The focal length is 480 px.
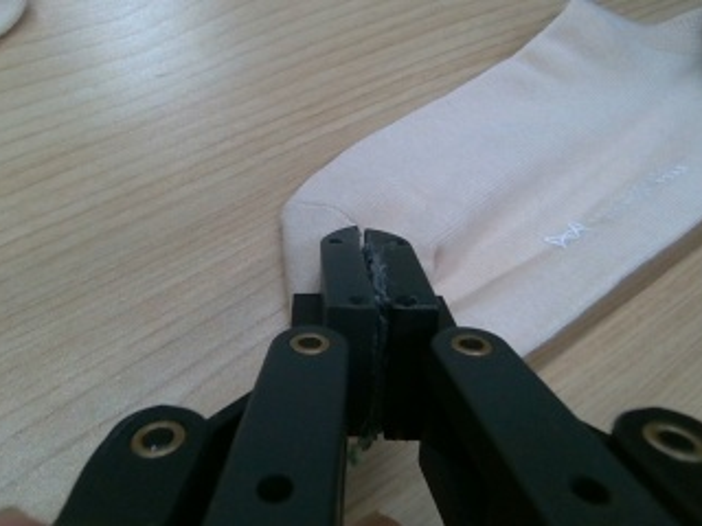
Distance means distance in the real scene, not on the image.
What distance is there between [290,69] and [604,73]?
4.05 inches

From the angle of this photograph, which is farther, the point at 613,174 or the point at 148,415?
the point at 613,174

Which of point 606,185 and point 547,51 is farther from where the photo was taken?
point 547,51

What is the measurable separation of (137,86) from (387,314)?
0.108m

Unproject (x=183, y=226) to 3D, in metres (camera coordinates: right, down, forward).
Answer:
(-0.042, -0.009, 0.117)

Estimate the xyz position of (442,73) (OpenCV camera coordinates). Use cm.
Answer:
(3.0, -6.3, 16.0)

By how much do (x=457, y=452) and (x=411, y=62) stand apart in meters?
0.131

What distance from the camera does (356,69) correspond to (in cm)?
15.4

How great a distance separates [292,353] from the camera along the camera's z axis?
7.0 centimetres

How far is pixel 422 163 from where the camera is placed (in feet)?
0.408

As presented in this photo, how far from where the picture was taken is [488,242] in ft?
0.373

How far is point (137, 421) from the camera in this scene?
2.33 inches

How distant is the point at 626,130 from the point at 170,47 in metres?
0.145

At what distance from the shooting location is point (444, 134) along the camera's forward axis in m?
0.137

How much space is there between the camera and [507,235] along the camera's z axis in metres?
0.116

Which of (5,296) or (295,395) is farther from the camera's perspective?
(5,296)

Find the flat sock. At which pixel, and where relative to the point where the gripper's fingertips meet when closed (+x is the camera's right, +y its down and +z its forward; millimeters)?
[549,154], offset (54, -38, 22)

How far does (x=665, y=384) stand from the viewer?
4.60 inches
